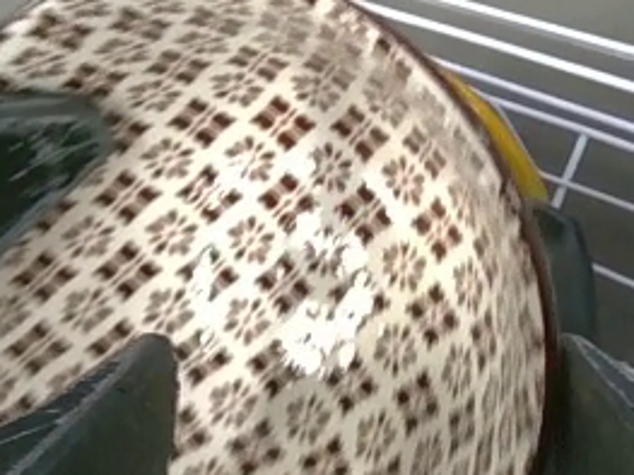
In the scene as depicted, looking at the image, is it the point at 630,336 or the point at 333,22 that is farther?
the point at 630,336

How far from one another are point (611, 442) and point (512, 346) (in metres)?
0.046

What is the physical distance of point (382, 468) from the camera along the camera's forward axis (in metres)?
0.168

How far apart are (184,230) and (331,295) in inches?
1.26

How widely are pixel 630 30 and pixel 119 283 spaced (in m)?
0.297

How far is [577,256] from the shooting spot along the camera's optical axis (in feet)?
0.844

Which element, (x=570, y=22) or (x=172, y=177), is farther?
(x=570, y=22)

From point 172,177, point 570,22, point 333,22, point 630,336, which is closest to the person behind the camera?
point 333,22

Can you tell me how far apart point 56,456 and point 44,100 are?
8.5cm

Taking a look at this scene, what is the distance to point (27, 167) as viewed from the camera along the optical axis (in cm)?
16.2

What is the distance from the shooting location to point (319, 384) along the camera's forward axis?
0.184m

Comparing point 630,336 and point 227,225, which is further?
point 630,336

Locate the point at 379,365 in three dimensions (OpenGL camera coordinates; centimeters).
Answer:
(1.2, -2.4, -17.8)

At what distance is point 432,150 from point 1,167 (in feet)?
0.236

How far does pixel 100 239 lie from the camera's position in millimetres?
187

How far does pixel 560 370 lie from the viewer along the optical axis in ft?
0.431

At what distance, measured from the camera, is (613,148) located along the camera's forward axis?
1.320 feet

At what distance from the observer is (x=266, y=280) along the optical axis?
19.0cm

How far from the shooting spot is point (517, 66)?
43.4cm

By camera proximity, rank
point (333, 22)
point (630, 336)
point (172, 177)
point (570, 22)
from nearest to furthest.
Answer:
point (333, 22), point (172, 177), point (630, 336), point (570, 22)

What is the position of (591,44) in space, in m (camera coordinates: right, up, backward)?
(0.123, 0.086, -0.412)

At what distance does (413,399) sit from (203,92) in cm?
6.8

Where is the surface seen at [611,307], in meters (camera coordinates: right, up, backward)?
(0.124, -0.029, -0.392)
